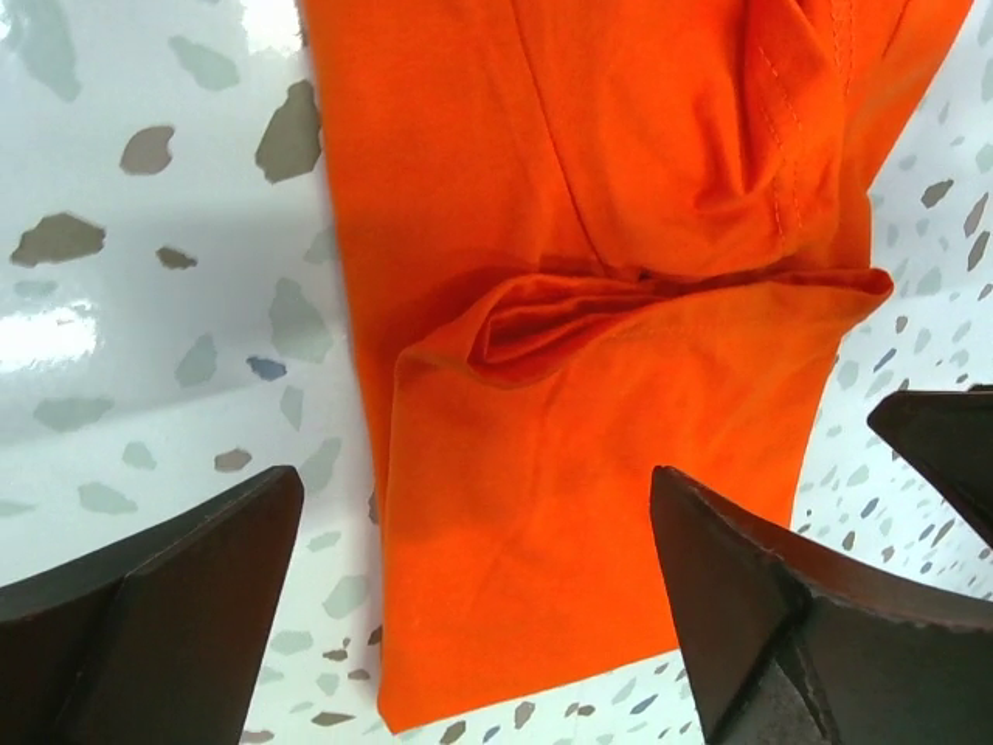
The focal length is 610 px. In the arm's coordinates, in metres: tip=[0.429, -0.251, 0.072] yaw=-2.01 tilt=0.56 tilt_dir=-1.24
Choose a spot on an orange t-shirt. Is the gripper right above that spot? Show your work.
Orange t-shirt: at (621, 187)
Where the gripper would land: (426, 410)
Offset right in the picture ≈ 0.062 m
Offset up in the picture ≈ 0.060 m
Picture right, in the arm's axes = (cos(yaw), sin(yaw)) = (cos(-2.01), sin(-2.01)) = (-0.425, -0.905)
Picture up, in the arm's axes = (-sin(yaw), cos(yaw)) = (0.905, -0.425)
Move = offset right · picture right + offset up · picture up = 0.062 · (-0.425, -0.905) + 0.060 · (0.905, -0.425) = (0.028, -0.082) m
Goal = tip + move = (0.429, -0.251) + (0.028, -0.082) = (0.457, -0.333) m
Length of the move = √(0.028² + (-0.082)²) = 0.087 m
Lined up (within 0.02 m)? 0.087 ≥ 0.02, so no
